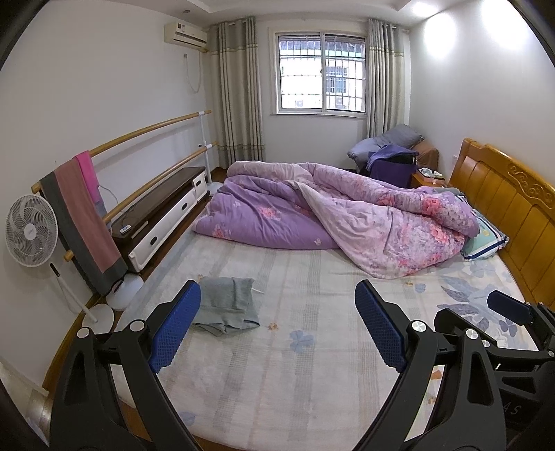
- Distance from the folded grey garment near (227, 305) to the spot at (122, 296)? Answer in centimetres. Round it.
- 108 cm
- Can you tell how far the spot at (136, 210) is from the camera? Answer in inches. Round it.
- 60 in
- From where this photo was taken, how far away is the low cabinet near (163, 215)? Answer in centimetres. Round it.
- 165 cm
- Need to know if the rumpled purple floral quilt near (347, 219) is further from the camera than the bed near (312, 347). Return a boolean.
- true
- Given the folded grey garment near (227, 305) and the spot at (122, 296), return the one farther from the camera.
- the spot at (122, 296)
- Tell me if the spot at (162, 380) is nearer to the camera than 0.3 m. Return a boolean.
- false
